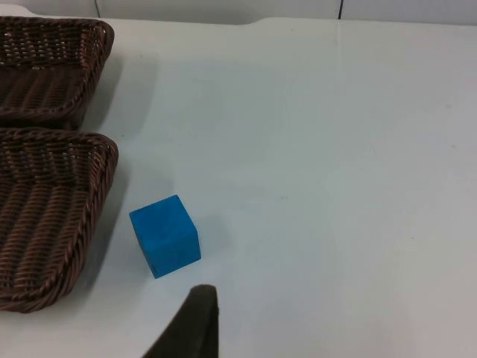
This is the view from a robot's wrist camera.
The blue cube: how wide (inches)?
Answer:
2.0 inches
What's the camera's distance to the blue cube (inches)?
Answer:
16.0 inches
